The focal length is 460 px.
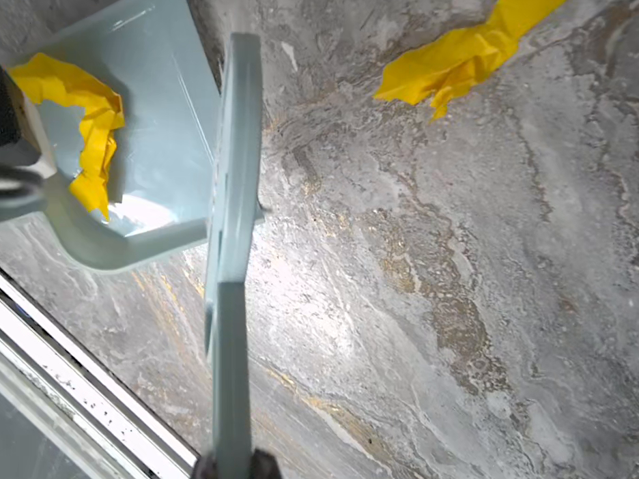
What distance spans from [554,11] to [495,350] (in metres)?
0.163

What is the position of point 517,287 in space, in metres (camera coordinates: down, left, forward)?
(0.023, -0.100, 0.268)

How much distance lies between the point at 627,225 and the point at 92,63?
0.946 ft

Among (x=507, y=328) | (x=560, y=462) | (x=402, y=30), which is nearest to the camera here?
(x=402, y=30)

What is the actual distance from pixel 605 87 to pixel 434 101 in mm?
74

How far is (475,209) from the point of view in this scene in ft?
0.847

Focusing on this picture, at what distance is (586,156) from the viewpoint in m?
0.245

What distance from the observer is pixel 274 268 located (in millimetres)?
280

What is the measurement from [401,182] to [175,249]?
0.133 metres

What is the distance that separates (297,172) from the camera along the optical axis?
261 mm

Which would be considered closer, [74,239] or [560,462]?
[74,239]

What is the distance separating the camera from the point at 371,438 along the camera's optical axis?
308 millimetres

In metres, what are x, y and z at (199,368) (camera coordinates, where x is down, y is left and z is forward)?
(0.083, 0.085, 0.309)

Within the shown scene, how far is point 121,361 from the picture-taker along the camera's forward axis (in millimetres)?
316

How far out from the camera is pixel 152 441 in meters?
0.335

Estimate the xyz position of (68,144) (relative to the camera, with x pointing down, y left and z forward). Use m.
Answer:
(-0.053, 0.150, 0.249)

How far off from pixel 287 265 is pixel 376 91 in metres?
0.105

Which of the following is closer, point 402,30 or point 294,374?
point 402,30

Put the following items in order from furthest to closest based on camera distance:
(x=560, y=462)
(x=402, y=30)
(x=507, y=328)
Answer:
1. (x=560, y=462)
2. (x=507, y=328)
3. (x=402, y=30)

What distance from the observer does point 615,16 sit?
0.226 metres

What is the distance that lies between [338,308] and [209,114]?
13.1 centimetres

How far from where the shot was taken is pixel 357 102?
24.7 centimetres

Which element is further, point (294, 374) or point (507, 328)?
point (294, 374)
